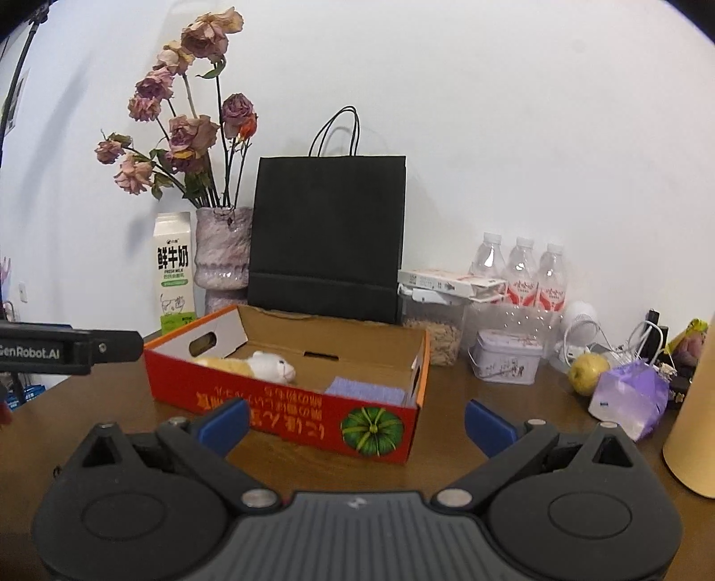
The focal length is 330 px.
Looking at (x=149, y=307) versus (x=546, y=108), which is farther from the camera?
(x=149, y=307)

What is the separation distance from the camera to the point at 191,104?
1.426 ft

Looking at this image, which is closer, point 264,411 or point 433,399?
point 264,411

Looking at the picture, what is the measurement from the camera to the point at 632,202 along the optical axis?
46.3 centimetres

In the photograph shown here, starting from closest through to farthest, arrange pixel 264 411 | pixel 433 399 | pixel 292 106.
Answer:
pixel 264 411
pixel 433 399
pixel 292 106

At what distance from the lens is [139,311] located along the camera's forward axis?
2.482 feet

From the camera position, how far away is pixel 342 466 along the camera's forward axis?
295mm

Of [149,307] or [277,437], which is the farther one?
[149,307]

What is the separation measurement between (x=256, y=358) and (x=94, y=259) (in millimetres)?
789

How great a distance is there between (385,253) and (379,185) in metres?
0.103

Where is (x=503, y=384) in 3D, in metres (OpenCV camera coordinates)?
(0.225, 0.096, 0.476)

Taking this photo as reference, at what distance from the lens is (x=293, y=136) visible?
1.868 feet

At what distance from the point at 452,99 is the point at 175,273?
0.596 m

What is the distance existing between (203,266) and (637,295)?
859 mm

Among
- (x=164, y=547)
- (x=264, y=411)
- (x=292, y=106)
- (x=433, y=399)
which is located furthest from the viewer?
(x=292, y=106)

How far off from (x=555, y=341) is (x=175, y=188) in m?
0.872

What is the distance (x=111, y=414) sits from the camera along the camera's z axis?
0.313 meters

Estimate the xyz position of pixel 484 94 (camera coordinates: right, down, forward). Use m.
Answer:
(0.232, -0.420, 0.476)

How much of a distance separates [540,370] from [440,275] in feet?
0.839

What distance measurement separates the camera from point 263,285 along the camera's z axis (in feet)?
1.780

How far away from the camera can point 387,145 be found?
545 millimetres

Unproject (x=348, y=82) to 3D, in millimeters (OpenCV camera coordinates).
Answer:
(-20, -462, 517)

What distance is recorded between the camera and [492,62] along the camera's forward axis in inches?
17.68
